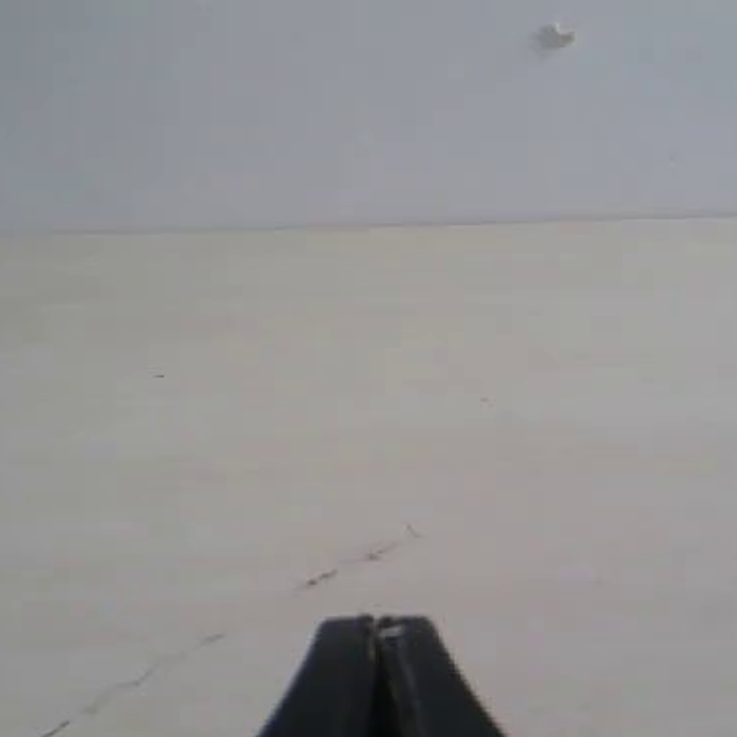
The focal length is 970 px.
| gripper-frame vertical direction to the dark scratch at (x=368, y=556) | down |
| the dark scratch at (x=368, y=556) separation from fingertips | 28 cm |
